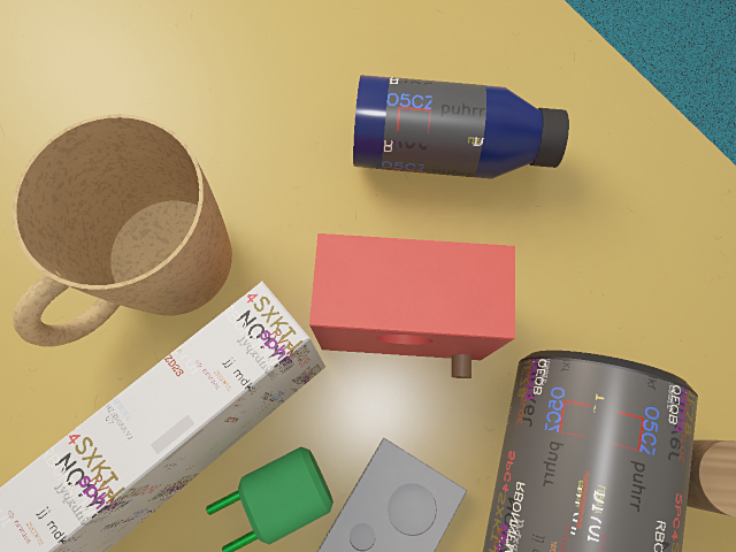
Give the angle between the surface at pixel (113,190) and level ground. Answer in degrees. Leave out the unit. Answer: 85
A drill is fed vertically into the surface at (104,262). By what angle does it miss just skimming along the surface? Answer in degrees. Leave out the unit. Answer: 7
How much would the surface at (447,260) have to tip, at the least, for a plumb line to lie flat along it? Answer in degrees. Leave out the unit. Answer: 90
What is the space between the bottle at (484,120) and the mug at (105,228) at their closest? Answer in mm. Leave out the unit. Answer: 72
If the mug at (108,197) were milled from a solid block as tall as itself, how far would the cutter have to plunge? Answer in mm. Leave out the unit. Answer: 75
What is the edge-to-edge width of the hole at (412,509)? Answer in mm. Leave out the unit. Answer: 23
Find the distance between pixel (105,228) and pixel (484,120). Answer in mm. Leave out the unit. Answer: 199
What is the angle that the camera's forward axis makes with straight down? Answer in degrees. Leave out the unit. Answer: 16
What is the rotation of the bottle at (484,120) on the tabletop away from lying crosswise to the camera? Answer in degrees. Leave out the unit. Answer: 5
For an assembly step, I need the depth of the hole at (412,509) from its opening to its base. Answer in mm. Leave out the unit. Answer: 3
